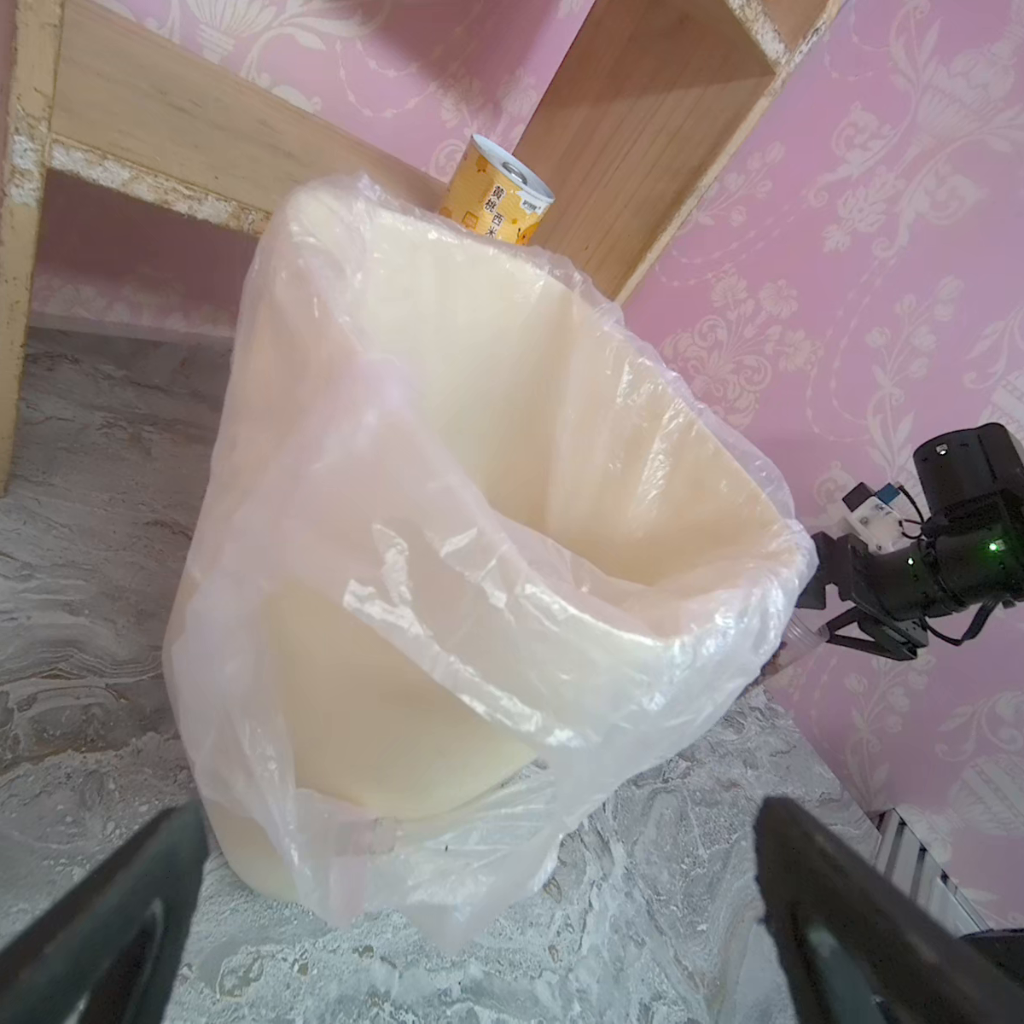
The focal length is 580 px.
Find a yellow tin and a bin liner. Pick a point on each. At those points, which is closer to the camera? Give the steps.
Yellow tin: pixel (500, 197), depth: about 41.0 cm
Bin liner: pixel (500, 563), depth: about 13.0 cm
Comparison: 13.0 < 41.0
Answer: bin liner
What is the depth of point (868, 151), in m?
0.673
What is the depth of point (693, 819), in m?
0.499
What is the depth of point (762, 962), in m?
0.441
